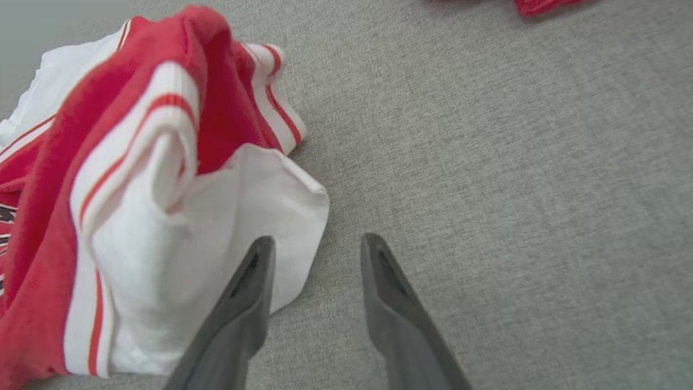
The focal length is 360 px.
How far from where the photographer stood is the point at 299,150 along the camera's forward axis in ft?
0.524

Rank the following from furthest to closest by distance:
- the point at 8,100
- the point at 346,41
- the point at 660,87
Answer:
the point at 8,100 → the point at 346,41 → the point at 660,87

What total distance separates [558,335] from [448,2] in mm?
136

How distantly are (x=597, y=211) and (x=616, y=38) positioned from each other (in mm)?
66

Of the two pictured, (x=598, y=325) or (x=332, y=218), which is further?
(x=332, y=218)

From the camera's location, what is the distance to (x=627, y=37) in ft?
0.442

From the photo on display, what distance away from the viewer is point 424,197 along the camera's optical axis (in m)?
0.137

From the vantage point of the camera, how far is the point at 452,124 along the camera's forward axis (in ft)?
0.468

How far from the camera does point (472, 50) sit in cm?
14.9

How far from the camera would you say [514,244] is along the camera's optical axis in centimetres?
12.5

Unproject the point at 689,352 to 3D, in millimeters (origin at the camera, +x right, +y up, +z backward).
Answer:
(94, -44, -104)

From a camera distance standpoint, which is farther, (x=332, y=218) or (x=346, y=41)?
(x=346, y=41)

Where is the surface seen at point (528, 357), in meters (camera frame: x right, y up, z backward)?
(0.055, -0.049, -0.115)

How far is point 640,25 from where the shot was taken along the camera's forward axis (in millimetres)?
135

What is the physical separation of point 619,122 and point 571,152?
1.9 cm

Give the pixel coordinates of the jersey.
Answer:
(30,214)

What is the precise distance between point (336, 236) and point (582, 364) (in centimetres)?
8.5

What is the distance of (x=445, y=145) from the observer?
0.462ft
